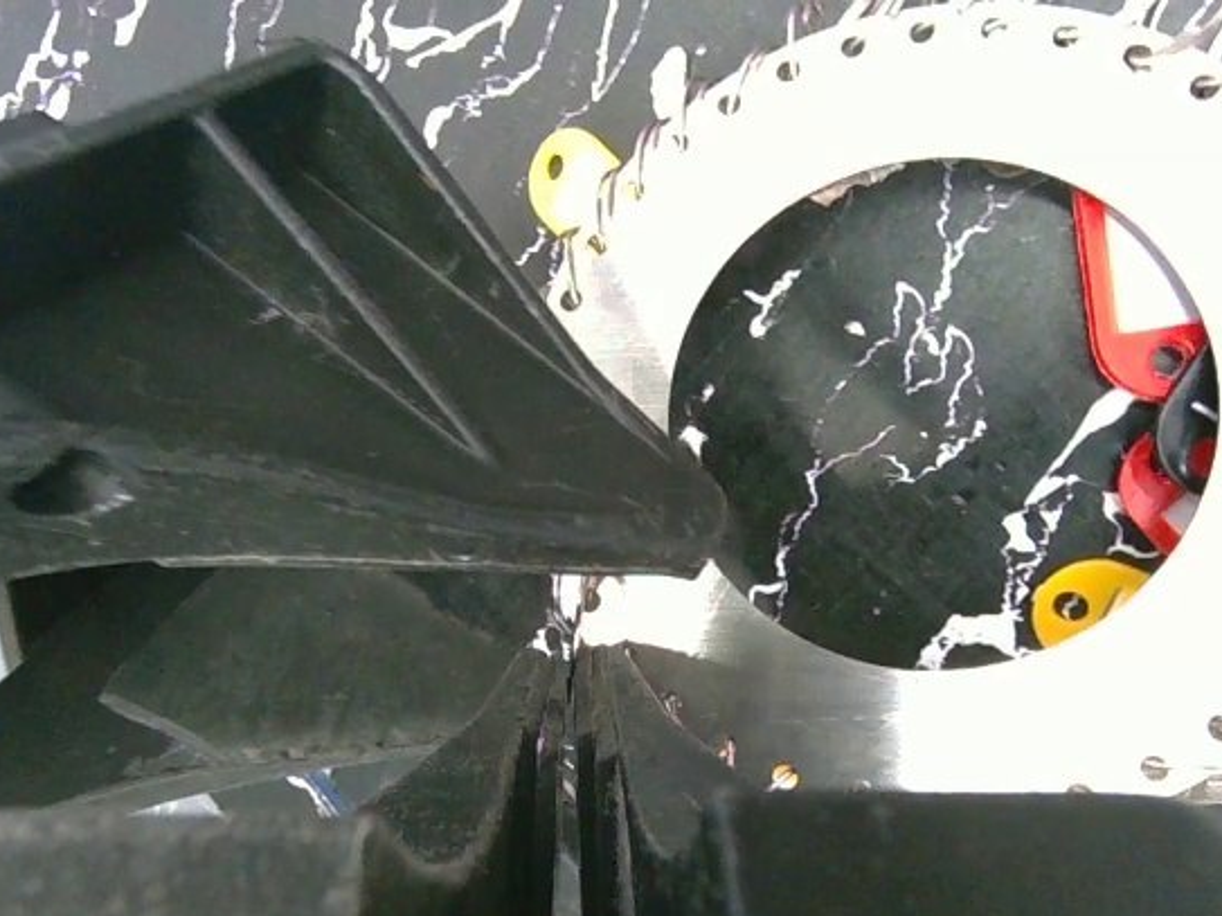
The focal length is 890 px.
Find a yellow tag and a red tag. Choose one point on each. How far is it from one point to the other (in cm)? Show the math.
Yellow tag: at (1083, 590), depth ~ 16.4 cm
Red tag: at (1135, 293), depth ~ 15.0 cm
Difference across the image ~ 5.1 cm
Depth difference = 16.4 - 15.0 = 1.4 cm
Total distance = sqrt(difference across the image**2 + depth difference**2) = sqrt(5.1**2 + 1.4**2) = 5.3 cm
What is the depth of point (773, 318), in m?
0.187
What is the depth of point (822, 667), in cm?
17.4
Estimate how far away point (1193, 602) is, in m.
0.147
